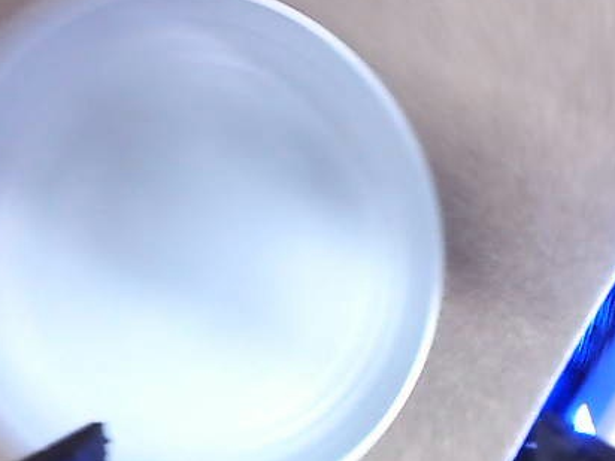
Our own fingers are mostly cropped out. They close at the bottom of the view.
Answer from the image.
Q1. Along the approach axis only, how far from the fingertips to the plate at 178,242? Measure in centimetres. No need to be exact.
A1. 15 cm

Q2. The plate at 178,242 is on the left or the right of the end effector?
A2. Left

